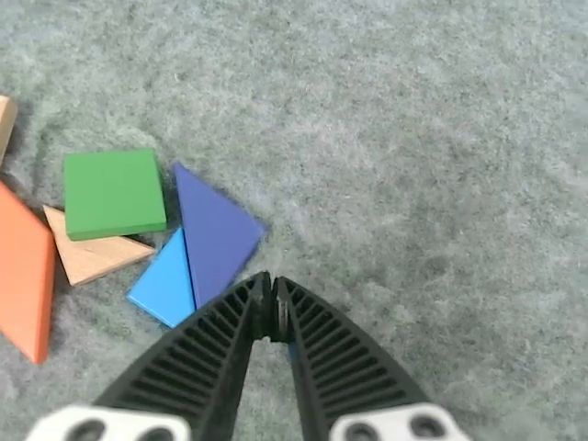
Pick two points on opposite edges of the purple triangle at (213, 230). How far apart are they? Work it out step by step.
True span: about 3.1 cm
Endpoints: (185, 235), (261, 223)
Span in the image = sqrt((261 - 185)^2 + (235 - 223)^2) = 77 px
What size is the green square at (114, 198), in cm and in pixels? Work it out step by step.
True span: about 3.5 cm
Endpoints: (110, 151), (117, 234)
Span in the image = sqrt((117 - 110)^2 + (234 - 151)^2) = 83 px
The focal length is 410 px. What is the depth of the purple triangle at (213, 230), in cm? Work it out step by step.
Depth = focal length * true span / span in the image = 410 * 3.1 / 77 = 16.5 cm
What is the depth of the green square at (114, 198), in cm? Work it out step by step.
Depth = focal length * true span / span in the image = 410 * 3.5 / 83 = 17.3 cm
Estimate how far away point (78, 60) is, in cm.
18.6
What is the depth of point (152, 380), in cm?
8.4
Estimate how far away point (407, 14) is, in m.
0.23
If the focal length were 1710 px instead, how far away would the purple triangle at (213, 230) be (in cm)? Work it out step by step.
Depth = focal length * true span / span in the image = 1710 * 3.1 / 77 = 68.8 cm
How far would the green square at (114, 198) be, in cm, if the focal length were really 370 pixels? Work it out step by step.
Depth = focal length * true span / span in the image = 370 * 3.5 / 83 = 15.6 cm
